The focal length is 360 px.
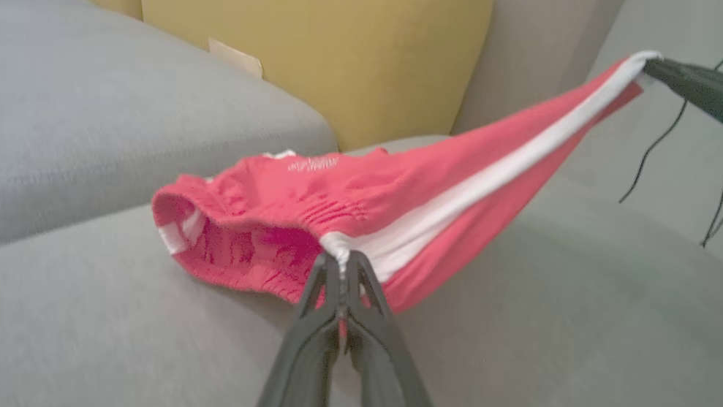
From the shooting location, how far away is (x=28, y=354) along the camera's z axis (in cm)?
15.4

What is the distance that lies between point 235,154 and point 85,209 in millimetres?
208

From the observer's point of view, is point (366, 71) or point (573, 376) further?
point (366, 71)

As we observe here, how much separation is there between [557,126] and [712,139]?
34.80 inches

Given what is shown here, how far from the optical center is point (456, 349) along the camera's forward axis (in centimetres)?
21.5

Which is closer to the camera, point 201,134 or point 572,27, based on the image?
point 201,134

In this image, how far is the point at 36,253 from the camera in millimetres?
219

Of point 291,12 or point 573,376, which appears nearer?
point 573,376

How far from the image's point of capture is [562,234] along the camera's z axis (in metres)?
0.39

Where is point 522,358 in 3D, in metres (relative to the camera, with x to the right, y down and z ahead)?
(0.102, 0.098, 0.222)

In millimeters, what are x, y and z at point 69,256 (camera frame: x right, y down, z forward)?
(-195, 35, 221)

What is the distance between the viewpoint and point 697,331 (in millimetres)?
313

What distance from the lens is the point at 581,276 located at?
1.067 ft

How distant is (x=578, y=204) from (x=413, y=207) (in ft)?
1.40

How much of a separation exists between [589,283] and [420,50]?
49.4 centimetres

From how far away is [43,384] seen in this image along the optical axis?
5.65 inches

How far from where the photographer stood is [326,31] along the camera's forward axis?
723 mm
